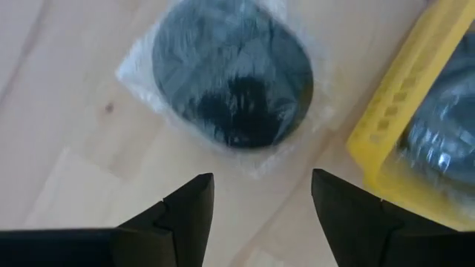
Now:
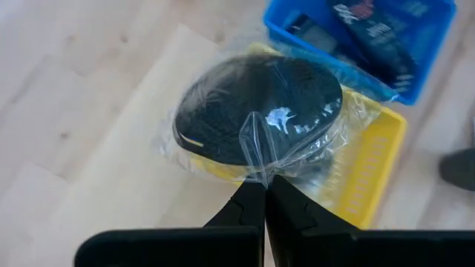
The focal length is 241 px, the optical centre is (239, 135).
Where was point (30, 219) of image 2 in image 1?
[82, 212]
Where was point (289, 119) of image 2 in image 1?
moved
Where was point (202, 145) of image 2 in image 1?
moved
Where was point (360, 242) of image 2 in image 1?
on the gripper
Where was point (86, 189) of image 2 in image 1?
[152, 176]
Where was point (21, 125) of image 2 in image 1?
[43, 76]
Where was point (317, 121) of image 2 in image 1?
moved
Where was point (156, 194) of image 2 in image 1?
[254, 187]
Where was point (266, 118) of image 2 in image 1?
moved
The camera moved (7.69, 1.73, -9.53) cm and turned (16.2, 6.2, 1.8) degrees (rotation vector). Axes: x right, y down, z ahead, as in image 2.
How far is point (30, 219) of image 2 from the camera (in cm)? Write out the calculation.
Same point in image 1: (82, 212)
Lens distortion: small
Corrected for the turn = (82, 212) rotated by (-16.2, -6.2, -1.8) degrees = (16, 316)
Parallax in y = 316 - 219 = 97 px
Pixels from centre = 316 - 135 = 181 px
Depth = (focal length * move down - pixels from centre * move ahead) / parallax = (241 * 1.73 - 181 * (-9.53)) / 97 = (416.93 - (-1724.93)) / 97 = 2141.86 / 97 = 22.1 cm
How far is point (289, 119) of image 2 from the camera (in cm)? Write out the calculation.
Same point in image 1: it moved, so can't triangulate
Depth: about 11.3 cm
